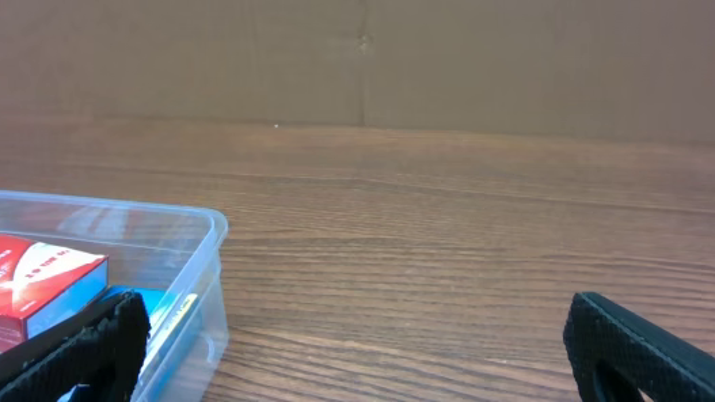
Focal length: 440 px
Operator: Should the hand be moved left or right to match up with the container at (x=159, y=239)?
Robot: left
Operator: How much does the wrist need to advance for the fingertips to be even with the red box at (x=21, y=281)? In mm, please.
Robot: 134
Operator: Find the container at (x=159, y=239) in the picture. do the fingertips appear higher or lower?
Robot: lower
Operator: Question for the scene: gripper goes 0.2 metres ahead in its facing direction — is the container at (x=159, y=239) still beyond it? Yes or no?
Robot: no
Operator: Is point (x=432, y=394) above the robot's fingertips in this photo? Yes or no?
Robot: no
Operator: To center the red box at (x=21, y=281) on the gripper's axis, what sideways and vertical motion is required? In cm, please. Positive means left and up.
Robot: (19.9, -10.7)
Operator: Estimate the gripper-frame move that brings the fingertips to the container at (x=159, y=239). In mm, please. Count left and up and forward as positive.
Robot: (128, -101, 169)
